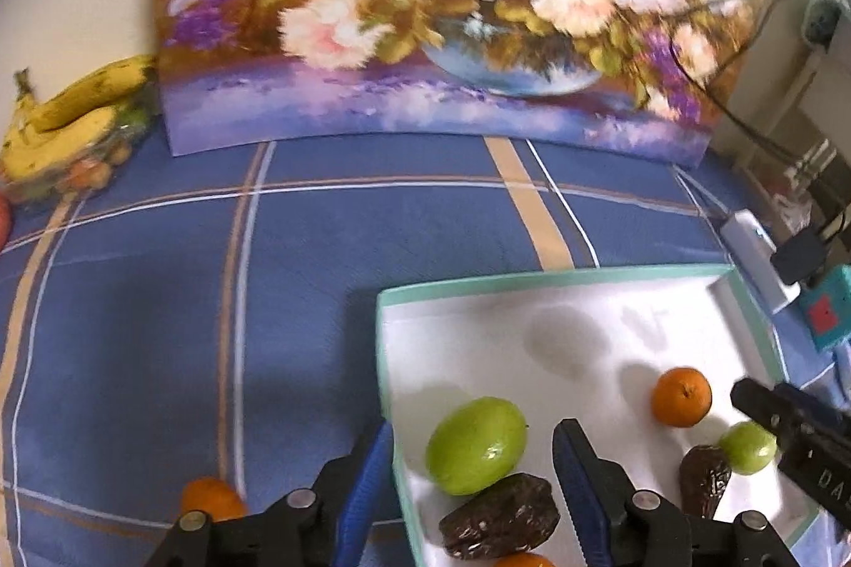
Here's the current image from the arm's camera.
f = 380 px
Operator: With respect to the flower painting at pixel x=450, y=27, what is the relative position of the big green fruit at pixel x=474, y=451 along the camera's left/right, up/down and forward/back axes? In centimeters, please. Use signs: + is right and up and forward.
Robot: [1.7, -29.0, -8.0]
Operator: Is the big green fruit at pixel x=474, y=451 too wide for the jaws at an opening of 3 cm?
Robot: yes
